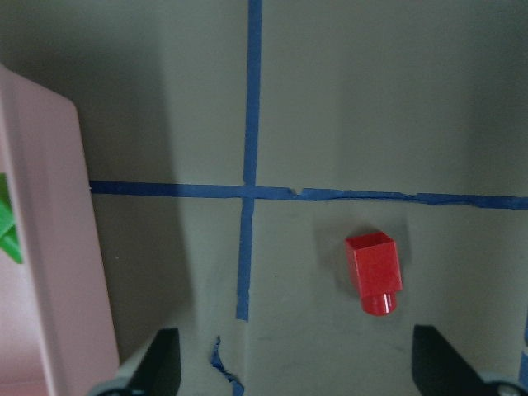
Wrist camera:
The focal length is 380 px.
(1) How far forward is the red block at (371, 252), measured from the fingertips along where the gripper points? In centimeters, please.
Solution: about 11.3 centimeters
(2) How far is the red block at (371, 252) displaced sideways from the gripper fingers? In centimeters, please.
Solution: right 6.3 centimeters
